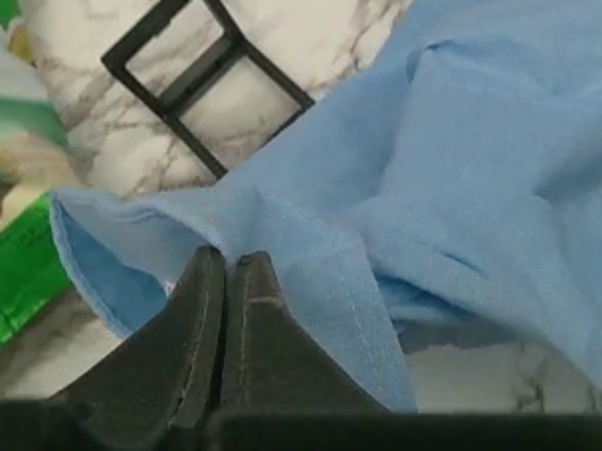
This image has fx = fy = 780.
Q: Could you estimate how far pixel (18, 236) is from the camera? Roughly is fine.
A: 0.37 m.
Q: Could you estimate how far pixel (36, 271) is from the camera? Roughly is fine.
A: 0.38 m.
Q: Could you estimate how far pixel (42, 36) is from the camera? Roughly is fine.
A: 0.50 m.
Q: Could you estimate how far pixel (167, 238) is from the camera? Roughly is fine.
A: 0.15 m.
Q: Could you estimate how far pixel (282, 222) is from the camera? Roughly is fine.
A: 0.15 m.
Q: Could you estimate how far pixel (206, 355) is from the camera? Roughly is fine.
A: 0.09 m.
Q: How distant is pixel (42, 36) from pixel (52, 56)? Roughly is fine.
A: 0.02 m.
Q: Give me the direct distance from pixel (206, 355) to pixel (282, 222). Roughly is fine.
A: 0.06 m.
